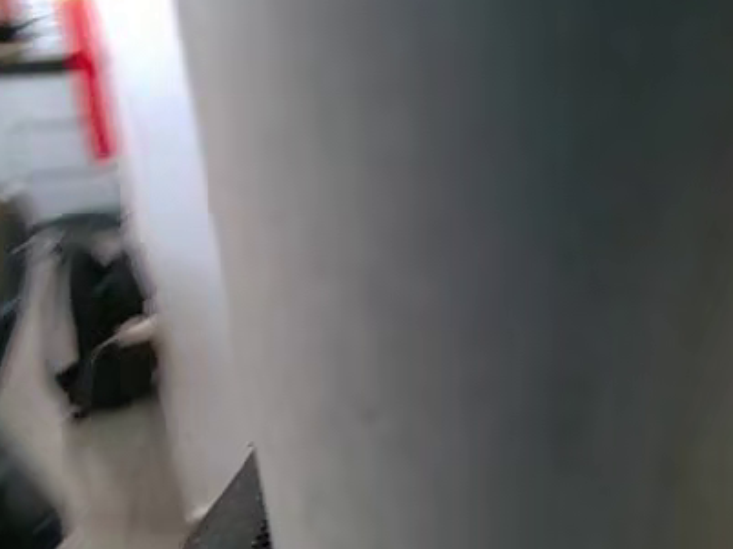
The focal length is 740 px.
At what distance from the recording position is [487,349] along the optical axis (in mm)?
53

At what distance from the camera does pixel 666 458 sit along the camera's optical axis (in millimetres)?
52

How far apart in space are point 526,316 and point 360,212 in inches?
0.55

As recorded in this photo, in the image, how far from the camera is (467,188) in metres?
0.050

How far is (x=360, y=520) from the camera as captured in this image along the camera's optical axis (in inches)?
2.40

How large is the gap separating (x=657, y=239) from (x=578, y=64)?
0.042ft

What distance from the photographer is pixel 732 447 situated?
51 millimetres

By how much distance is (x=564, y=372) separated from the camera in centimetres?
5.2

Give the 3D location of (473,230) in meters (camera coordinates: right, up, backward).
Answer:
(0.007, 0.003, -0.051)

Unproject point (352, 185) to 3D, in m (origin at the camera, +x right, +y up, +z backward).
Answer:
(-0.001, 0.006, -0.054)

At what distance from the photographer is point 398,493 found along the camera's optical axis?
5.8 cm

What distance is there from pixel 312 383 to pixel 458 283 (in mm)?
16

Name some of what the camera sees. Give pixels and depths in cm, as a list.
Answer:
- leg (588, 301): 5.0 cm

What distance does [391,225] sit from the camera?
53 millimetres
